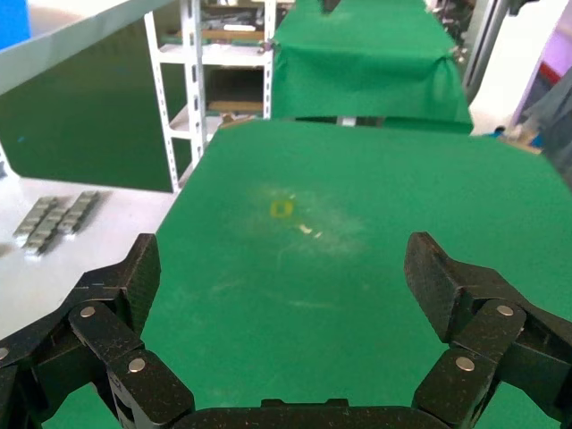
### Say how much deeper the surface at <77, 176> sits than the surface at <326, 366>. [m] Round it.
The surface at <77, 176> is farther by 1.6 meters.

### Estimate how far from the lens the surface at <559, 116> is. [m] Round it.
Looks like 1.7 meters.

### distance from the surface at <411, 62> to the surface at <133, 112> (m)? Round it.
That's roughly 1.9 meters.

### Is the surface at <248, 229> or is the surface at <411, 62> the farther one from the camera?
The surface at <411, 62> sits farther back.

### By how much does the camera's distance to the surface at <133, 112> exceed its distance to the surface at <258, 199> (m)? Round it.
2.0 meters.

